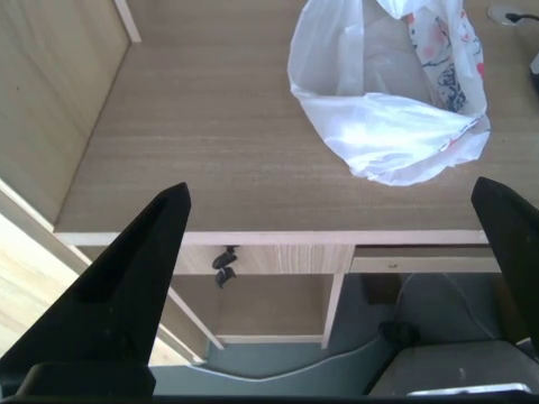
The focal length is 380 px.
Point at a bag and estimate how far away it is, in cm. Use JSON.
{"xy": [386, 71], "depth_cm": 48.9}
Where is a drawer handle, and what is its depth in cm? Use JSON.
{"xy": [226, 258], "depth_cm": 40.4}
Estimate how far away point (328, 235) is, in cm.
37.2
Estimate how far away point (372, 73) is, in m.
0.484
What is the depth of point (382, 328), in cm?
97.8
